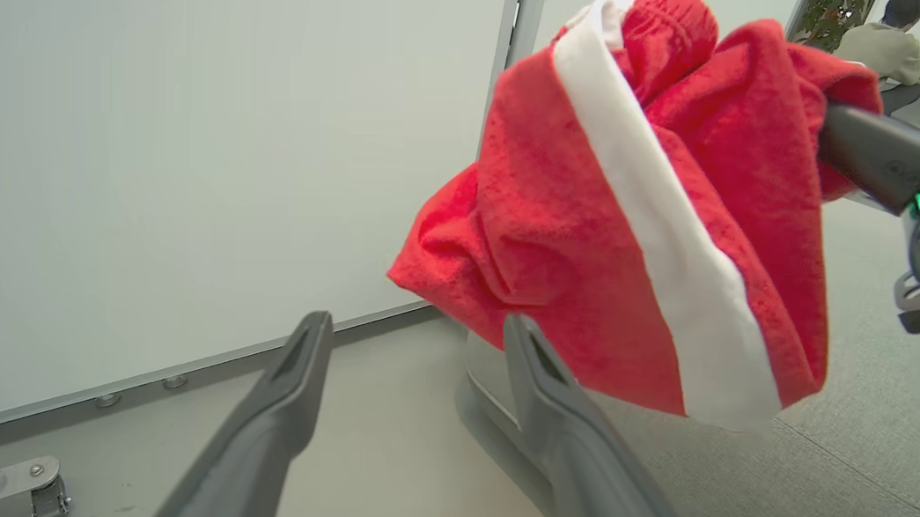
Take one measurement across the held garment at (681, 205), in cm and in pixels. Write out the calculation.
Actual span ~ 13.3 cm
Edges: (486, 118), (825, 269)
Apparent span = sqrt((825 - 486)**2 + (269 - 118)**2) = 371 px
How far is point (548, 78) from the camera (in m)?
0.139
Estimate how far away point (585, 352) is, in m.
0.183
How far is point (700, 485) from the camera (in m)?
0.407
